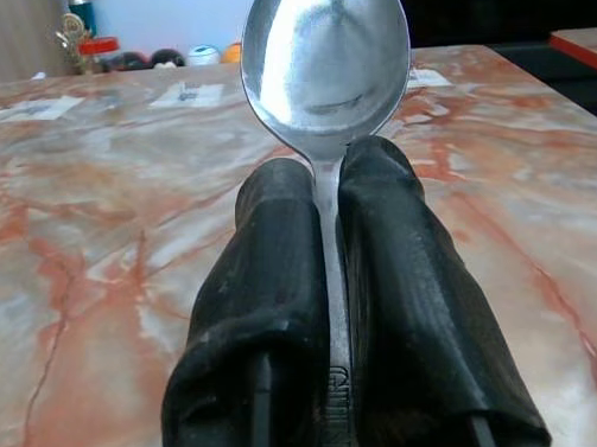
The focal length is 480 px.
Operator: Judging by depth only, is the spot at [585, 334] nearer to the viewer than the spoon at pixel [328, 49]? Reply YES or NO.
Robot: NO
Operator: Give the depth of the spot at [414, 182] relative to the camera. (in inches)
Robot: 3.4 in
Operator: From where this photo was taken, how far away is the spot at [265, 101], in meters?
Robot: 0.115 m
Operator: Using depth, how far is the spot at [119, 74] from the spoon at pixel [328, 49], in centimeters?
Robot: 83.6 cm
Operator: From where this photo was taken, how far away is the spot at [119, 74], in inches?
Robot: 33.6 in
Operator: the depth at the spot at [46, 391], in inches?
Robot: 8.9 in
